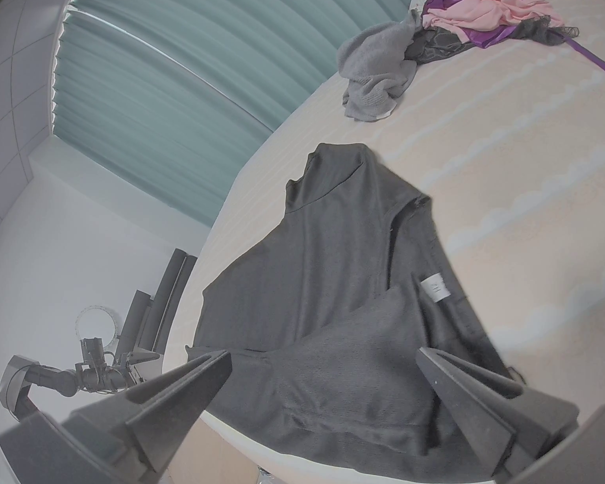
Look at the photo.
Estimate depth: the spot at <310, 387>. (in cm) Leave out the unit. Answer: 16.2
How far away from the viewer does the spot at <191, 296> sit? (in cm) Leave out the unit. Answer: 76.7
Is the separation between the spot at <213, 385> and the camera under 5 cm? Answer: no
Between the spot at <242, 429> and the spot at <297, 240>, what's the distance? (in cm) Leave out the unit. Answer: 27.4
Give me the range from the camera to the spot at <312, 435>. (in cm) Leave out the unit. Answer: 13.2
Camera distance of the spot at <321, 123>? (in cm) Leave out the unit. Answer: 53.0
